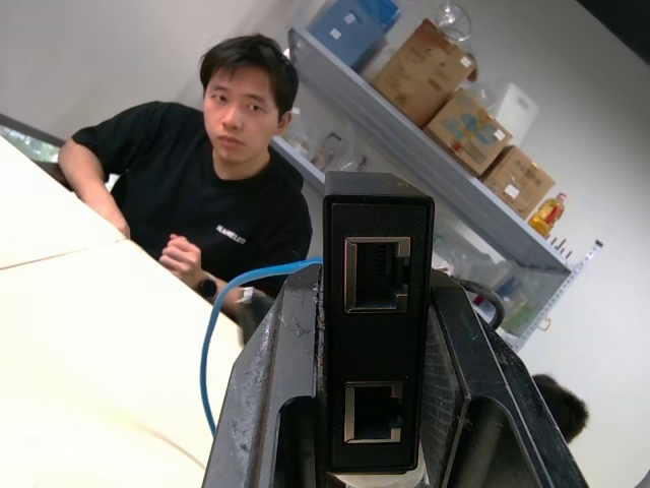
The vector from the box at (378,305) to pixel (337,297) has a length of 0.3 in.
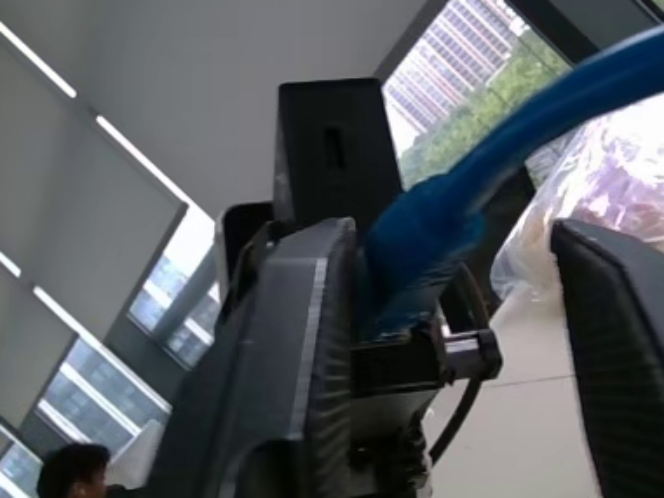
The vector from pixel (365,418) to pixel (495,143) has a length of 3.5 in.
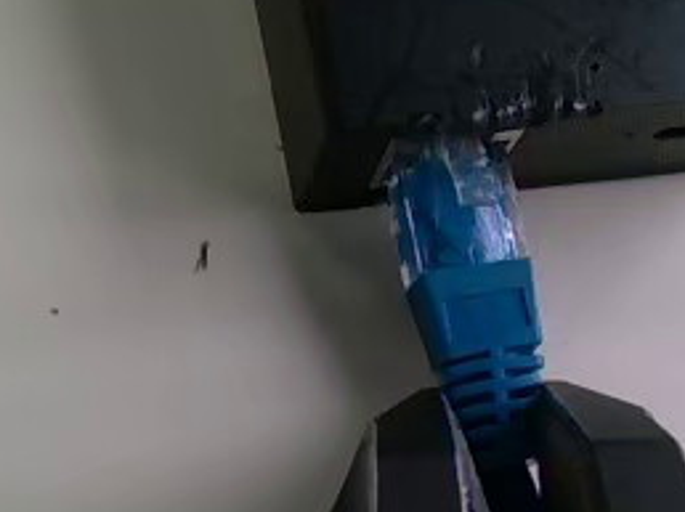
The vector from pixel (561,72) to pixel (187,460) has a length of 2.0 in.
